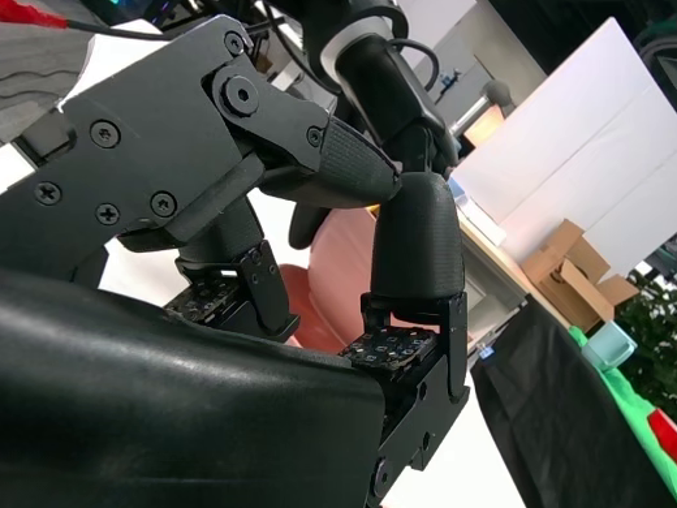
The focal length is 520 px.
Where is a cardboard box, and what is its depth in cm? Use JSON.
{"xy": [566, 268], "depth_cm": 200.2}
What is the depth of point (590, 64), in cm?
196.9
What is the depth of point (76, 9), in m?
2.381
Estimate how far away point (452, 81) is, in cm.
396.5
